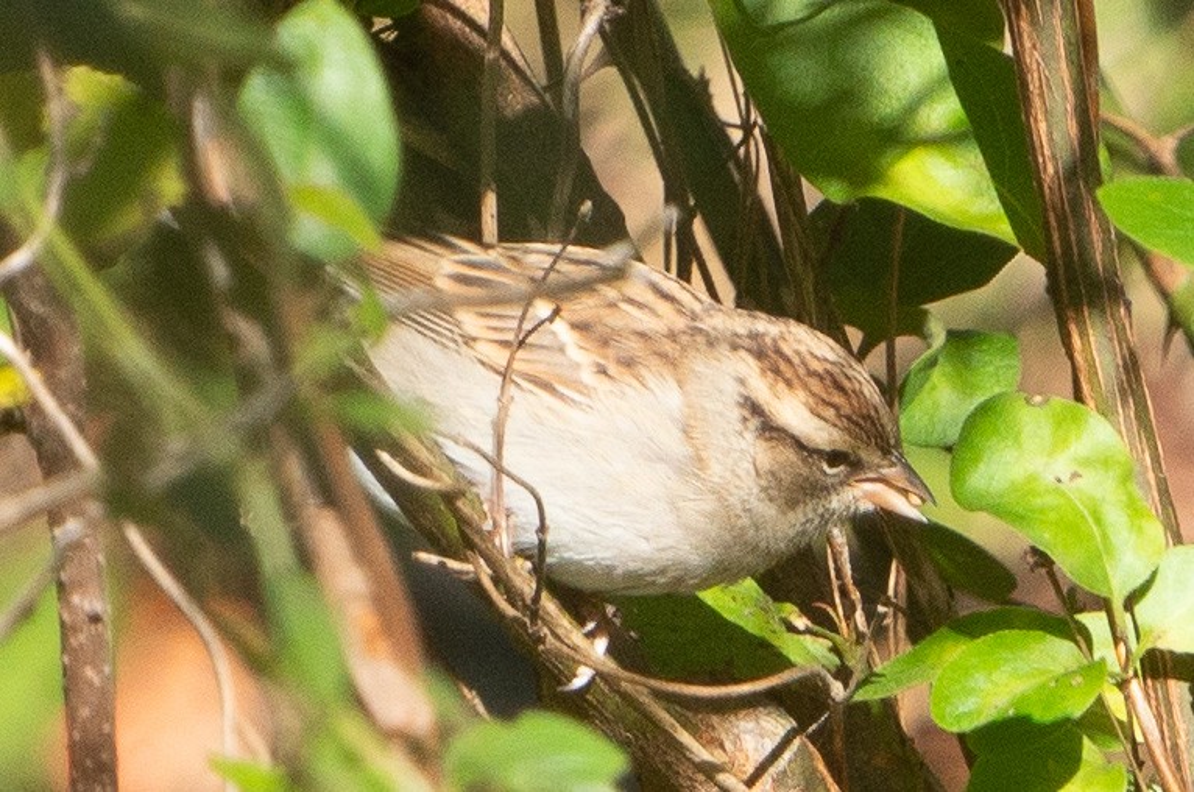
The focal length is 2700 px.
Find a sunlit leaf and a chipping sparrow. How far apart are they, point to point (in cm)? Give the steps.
Sunlit leaf: at (995, 117), depth ≈ 39.7 cm
Chipping sparrow: at (641, 412), depth ≈ 44.9 cm
Gap in the image plane ≈ 6.7 cm
Depth gap = 44.9 − 39.7 = 5.2 cm
Total distance = √(gap in the image plane² + depth gap²) = √(6.7² + 5.2²) = 8.5 cm
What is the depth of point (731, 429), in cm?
45.8
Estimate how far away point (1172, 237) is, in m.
0.338
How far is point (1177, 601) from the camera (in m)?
0.371
